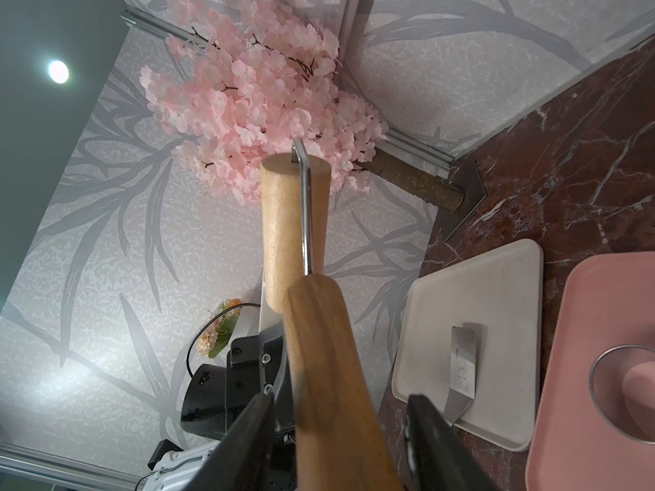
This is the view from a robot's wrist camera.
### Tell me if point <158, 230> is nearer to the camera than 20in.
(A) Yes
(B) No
B

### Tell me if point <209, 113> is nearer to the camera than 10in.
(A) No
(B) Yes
A

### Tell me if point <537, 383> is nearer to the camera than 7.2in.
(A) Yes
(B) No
B

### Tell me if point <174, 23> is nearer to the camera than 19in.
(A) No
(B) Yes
A

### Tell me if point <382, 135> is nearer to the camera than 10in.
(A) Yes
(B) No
B

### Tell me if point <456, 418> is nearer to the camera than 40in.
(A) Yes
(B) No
A

